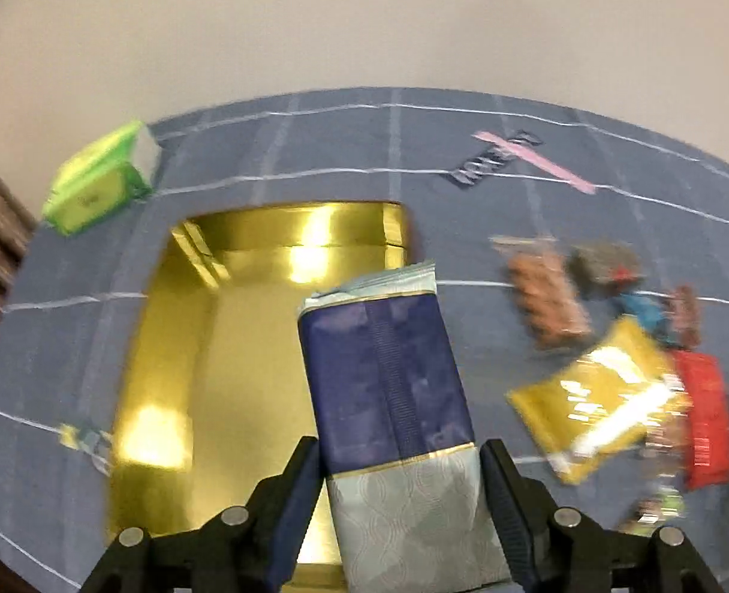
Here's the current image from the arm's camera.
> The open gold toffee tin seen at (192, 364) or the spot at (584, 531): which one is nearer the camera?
The spot at (584, 531), by the look of it.
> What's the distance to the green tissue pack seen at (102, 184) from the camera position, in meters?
I'd estimate 0.31 meters.
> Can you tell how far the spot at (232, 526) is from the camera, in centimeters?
I'd estimate 7 centimeters.
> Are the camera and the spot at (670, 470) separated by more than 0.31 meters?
nope
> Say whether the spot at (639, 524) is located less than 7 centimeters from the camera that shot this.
nope
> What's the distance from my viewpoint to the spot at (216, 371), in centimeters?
About 24 centimeters.
